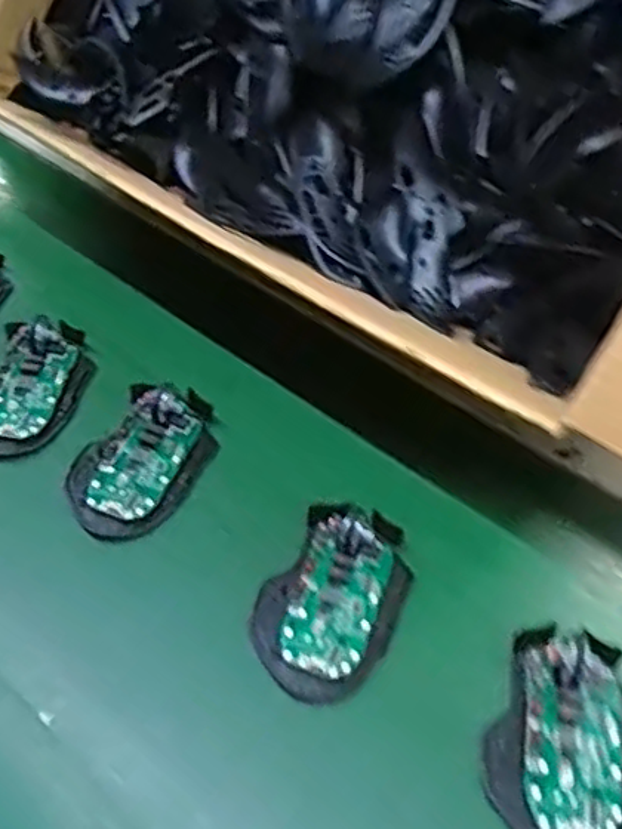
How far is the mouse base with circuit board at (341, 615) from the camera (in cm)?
47.7
